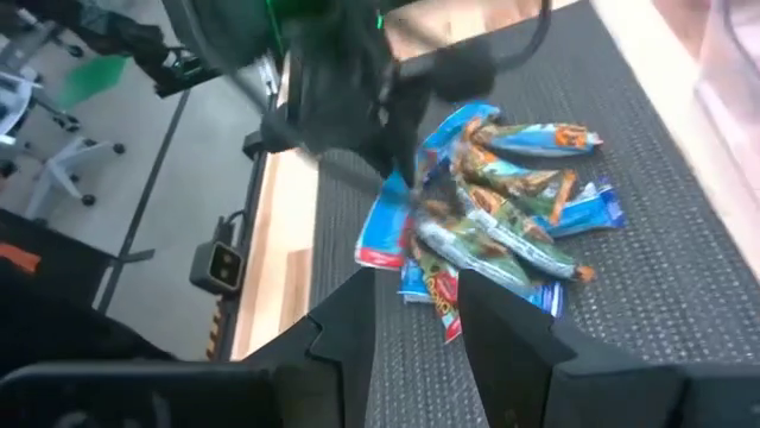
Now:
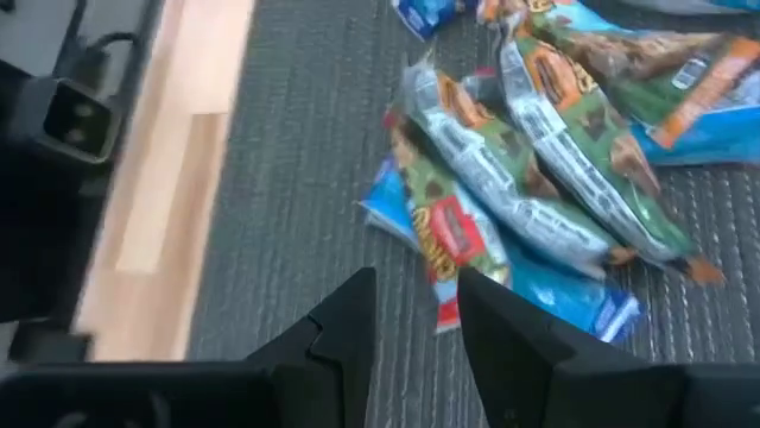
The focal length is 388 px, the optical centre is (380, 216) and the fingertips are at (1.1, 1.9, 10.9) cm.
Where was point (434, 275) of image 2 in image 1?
[440, 313]
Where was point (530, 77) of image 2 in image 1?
[472, 202]
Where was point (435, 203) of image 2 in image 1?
[436, 275]
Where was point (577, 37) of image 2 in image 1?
[499, 178]
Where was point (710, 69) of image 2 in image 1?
[561, 186]
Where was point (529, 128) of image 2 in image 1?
[480, 225]
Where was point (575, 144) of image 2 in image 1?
[505, 228]
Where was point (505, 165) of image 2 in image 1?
[470, 245]
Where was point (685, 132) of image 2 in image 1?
[561, 217]
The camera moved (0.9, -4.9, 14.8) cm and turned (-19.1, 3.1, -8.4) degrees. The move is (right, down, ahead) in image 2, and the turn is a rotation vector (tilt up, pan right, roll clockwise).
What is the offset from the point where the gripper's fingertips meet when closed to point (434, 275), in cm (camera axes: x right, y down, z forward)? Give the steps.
Same point in image 1: (440, 313)
Lens distortion: small
Without the rotation = (440, 313) rotated by (19.1, -3.1, 8.4) degrees = (412, 188)
Parallax in y = 188 - 275 = -87 px
Pixels from centre = 188 - 216 = -28 px
Depth = (focal length * move down - pixels from centre * move ahead) / parallax = (388 * (-4.9) - (-28) * 14.8) / (-87) = (-1901.2 - (-414.4)) / (-87) = -1486.8 / (-87) = 17.1 cm
Right of the camera = (x - centre x) * depth / focal length = (434 - 380) * 17.1 / 388 = 2.4 cm
Down from the camera = (y - centre y) * depth / focal length = (275 - 216) * 17.1 / 388 = 2.6 cm
From the fingertips = (right, down, depth) - fingertips = (2.4, 2.6, 17.1) - (1.1, 1.9, 10.9) = (1.3, 0.7, 6.2) cm
Would closing now pinch that exact spot? no
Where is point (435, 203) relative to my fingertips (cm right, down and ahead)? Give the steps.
Same point in image 1: (436, 275)
Lens distortion: small
Without the rotation = (436, 275) rotated by (19.1, -3.1, 8.4) degrees = (415, 151)
Parallax in y = 151 - 203 = -52 px
Pixels from centre = 151 - 216 = -65 px
Depth = (focal length * move down - pixels from centre * move ahead) / parallax = (388 * (-4.9) - (-65) * 14.8) / (-52) = (-1901.2 - (-962)) / (-52) = -939.2 / (-52) = 18.1 cm
Right of the camera = (x - centre x) * depth / focal length = (435 - 380) * 18.1 / 388 = 2.6 cm
Down from the camera = (y - centre y) * depth / focal length = (203 - 216) * 18.1 / 388 = -0.6 cm
From the fingertips = (right, down, depth) - fingertips = (2.6, -0.6, 18.1) - (1.1, 1.9, 10.9) = (1.5, -2.5, 7.2) cm
Would closing now pinch that exact spot? no
